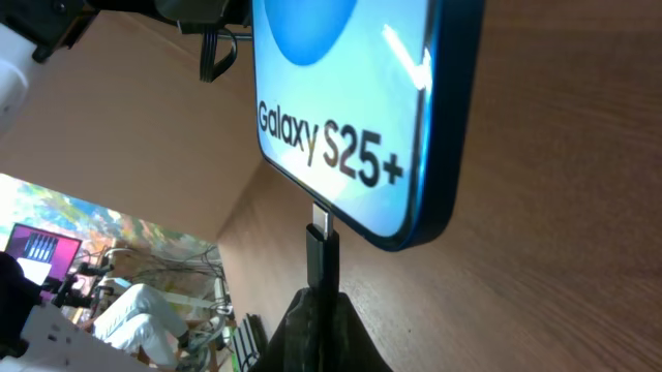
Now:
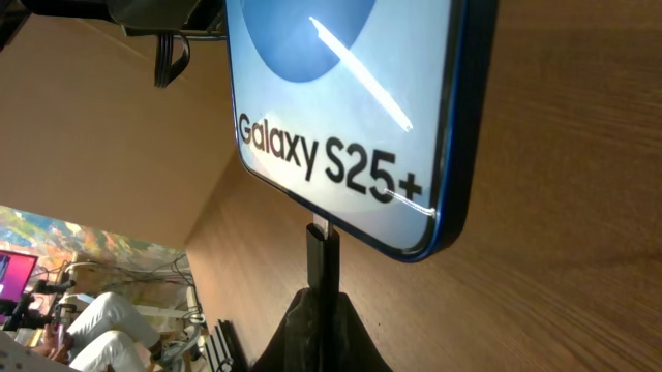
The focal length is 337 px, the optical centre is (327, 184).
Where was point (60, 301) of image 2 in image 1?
[99, 283]
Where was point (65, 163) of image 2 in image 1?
[111, 154]
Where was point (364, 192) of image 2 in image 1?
moved
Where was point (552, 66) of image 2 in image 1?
[613, 69]
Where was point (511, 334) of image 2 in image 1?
[554, 353]
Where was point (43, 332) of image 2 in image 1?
[84, 311]
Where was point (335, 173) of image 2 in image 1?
moved
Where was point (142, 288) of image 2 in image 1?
[173, 277]
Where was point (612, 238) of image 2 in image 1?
out of view
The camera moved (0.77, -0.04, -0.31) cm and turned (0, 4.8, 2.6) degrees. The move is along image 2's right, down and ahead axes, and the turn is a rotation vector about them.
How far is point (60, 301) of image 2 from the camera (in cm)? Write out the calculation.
Match in image 1: (99, 283)
Lens distortion: small
Corrected for the turn = (99, 283) rotated by (0, -4.8, -2.6) degrees = (60, 301)
Disparity in x = 60 - 60 = 0 px, too small to triangulate
Depth ≈ 178.9 cm
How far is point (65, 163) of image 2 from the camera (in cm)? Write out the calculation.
Match in image 1: (111, 154)
Lens distortion: small
Corrected for the turn = (111, 154) rotated by (0, -4.8, -2.6) degrees = (68, 163)
Disparity in x = 68 - 65 = 3 px, too small to triangulate
Depth ≈ 69.0 cm
